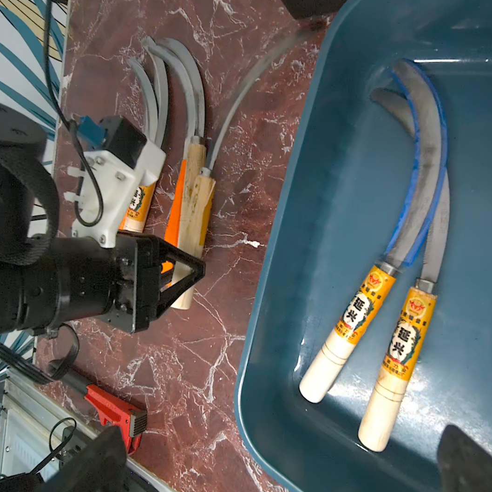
From the wrist camera, does the grey blade at pixel [409, 74] show up left or right of the gripper?
[1] left
[2] right
-> 2
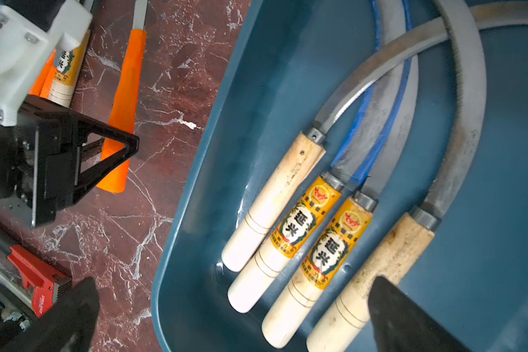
From the wrist camera, does the orange handle at pixel [126, 95] show up left or right of the gripper?
[1] left
[2] right
-> 1
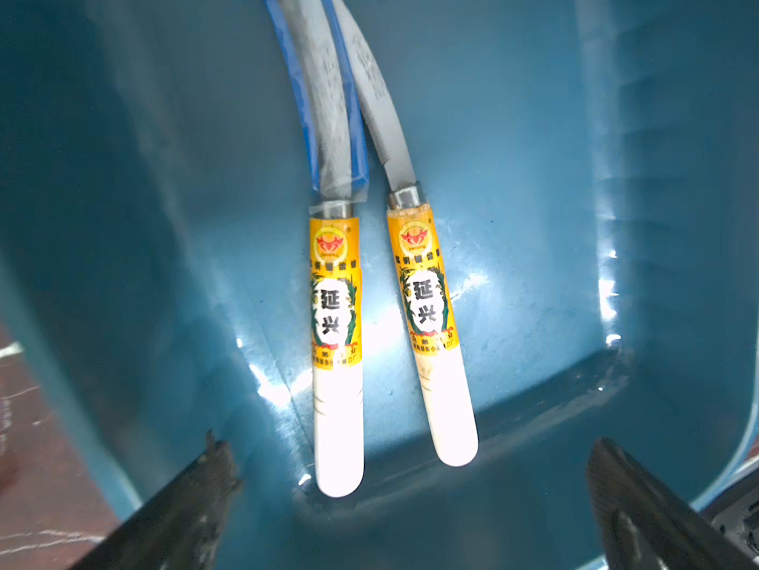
From the wrist camera, does the shallow teal-blue plastic tray at pixel [582, 57] show up left or right of the gripper?
[1] right
[2] left
-> 1
